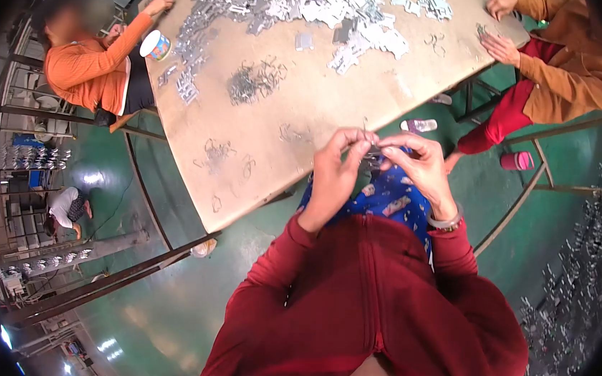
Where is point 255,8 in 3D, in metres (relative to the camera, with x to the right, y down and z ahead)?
(-0.126, -0.490, 0.444)

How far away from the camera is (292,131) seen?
0.451 m

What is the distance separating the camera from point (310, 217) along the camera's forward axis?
0.979 ft

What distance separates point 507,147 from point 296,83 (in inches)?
56.89

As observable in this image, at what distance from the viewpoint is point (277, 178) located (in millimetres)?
461

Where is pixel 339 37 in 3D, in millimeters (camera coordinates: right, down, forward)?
(88, -346, 415)

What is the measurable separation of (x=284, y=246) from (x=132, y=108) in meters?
0.903

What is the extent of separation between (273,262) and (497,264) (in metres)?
1.762

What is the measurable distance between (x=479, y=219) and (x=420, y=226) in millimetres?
1089

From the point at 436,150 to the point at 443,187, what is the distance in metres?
0.053

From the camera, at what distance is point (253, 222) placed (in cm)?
129.7

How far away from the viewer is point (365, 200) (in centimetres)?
53.9

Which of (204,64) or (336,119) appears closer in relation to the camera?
(336,119)

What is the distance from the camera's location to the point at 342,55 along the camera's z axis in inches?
16.37

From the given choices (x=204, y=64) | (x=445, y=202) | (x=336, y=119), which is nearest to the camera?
(x=445, y=202)

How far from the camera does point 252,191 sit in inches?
18.63

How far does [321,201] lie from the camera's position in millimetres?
285

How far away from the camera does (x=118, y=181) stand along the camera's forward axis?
1.581m

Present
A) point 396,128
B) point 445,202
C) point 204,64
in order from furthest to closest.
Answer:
point 396,128 > point 204,64 > point 445,202

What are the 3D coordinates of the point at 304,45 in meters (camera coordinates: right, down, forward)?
(0.006, -0.332, 0.434)

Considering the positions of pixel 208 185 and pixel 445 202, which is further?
pixel 208 185

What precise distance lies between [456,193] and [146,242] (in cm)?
232.0
